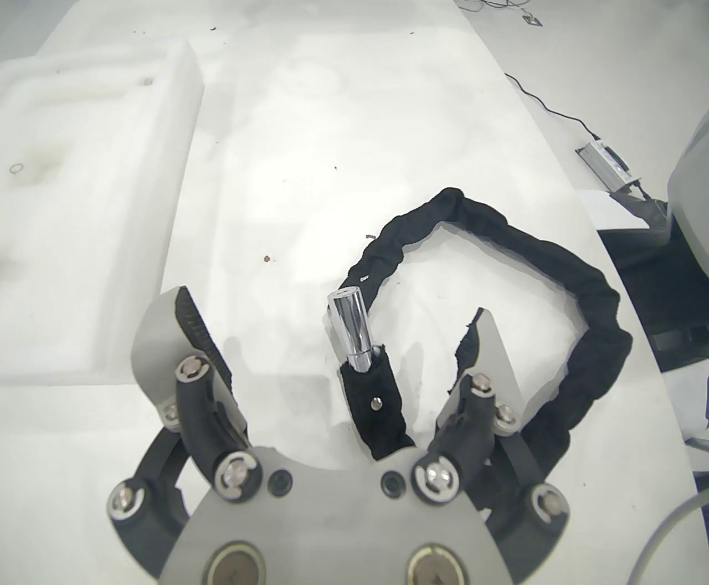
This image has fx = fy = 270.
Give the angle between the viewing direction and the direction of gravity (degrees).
23°.

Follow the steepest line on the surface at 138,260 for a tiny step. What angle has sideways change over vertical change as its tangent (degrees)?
4°.

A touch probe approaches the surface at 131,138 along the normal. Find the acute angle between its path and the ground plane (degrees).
74°.

